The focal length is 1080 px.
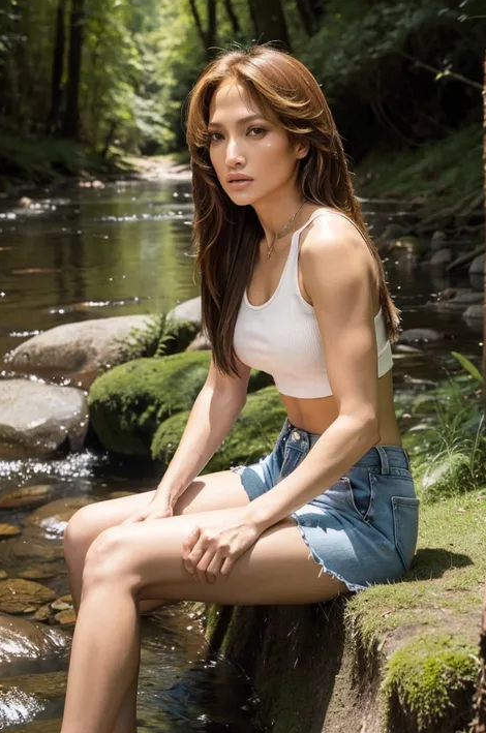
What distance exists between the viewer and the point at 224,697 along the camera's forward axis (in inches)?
124

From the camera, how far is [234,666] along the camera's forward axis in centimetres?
337

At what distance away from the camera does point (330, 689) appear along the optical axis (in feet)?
8.48

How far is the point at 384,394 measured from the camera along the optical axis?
274 centimetres

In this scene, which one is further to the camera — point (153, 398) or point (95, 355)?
point (95, 355)

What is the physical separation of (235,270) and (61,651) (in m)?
1.51

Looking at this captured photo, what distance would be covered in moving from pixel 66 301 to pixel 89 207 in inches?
444

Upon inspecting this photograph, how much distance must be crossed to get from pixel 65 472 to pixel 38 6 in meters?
30.9

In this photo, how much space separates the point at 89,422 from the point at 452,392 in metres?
2.37

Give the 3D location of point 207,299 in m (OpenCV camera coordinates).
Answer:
(-0.10, -0.18, 2.97)

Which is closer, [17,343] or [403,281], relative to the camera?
[17,343]

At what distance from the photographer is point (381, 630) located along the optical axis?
2330 mm

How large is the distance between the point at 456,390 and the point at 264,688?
207 centimetres

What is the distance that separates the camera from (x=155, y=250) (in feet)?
45.1

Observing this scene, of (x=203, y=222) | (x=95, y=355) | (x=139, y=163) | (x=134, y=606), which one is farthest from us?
(x=139, y=163)

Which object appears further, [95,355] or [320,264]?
[95,355]

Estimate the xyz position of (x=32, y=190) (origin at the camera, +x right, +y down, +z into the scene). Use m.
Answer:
(-4.80, -4.01, 24.67)

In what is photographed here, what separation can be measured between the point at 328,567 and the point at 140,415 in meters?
3.56

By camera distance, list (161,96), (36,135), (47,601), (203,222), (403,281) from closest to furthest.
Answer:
(203,222) → (47,601) → (403,281) → (36,135) → (161,96)

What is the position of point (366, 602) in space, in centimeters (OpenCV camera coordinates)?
(28, 54, 249)

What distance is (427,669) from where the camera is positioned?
2054mm

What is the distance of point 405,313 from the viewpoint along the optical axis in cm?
930

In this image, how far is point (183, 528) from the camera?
2478 mm
